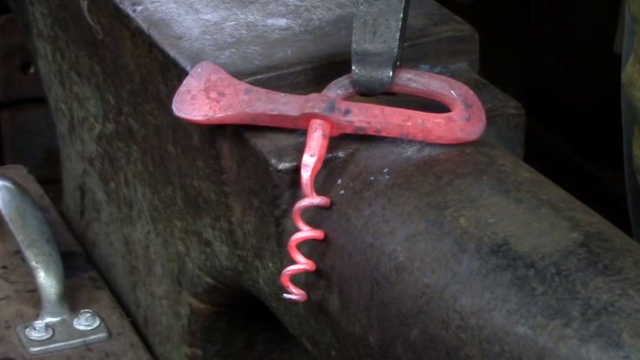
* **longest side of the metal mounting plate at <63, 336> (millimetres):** 38
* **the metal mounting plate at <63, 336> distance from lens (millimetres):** 834
